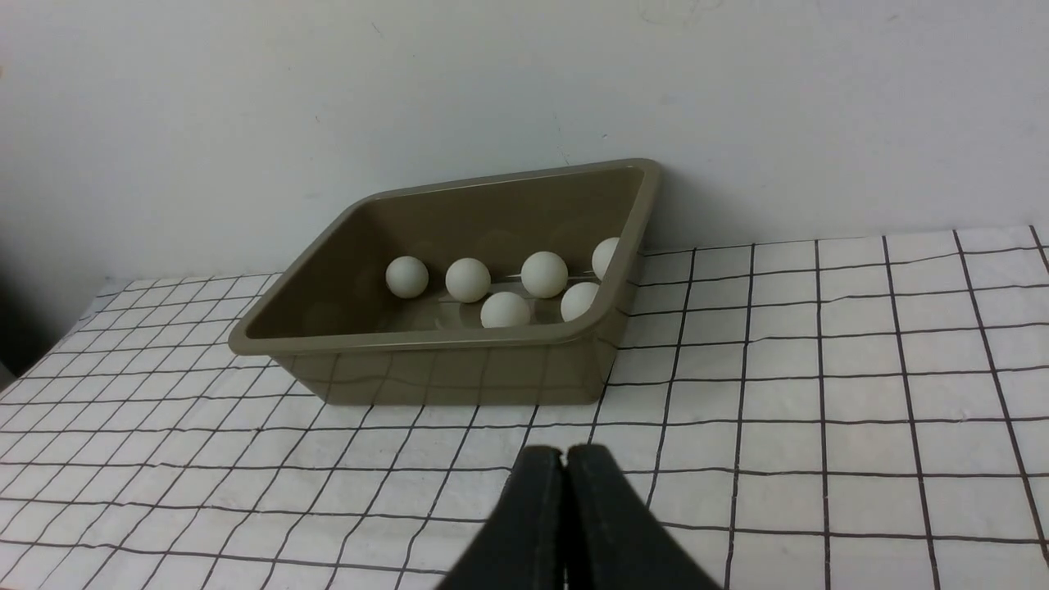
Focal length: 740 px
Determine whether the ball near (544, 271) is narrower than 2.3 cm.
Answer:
no
